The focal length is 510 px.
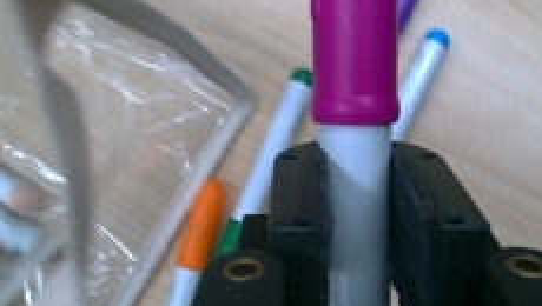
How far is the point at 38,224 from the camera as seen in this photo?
294 millimetres

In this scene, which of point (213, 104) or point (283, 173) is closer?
point (283, 173)

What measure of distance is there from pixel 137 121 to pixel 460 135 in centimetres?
18.1

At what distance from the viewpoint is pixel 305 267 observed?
3.00 inches

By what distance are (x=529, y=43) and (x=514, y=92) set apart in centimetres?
3.1

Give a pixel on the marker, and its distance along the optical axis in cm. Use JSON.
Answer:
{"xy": [354, 102], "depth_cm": 9.7}

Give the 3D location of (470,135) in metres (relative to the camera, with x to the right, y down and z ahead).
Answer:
(0.110, -0.010, 0.275)

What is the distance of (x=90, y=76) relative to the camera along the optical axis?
0.305m

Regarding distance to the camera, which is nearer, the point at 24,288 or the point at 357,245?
the point at 357,245

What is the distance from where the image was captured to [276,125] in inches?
10.79

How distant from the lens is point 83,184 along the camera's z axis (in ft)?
0.966

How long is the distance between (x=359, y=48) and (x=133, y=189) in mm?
220

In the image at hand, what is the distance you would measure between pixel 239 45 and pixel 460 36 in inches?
5.01

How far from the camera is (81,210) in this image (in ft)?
0.958

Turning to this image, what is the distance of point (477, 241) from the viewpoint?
7.3cm

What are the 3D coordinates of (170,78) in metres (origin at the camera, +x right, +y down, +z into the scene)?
(-0.057, -0.043, 0.299)

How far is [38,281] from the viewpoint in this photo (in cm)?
28.9

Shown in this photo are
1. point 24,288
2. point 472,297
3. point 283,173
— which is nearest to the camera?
point 472,297
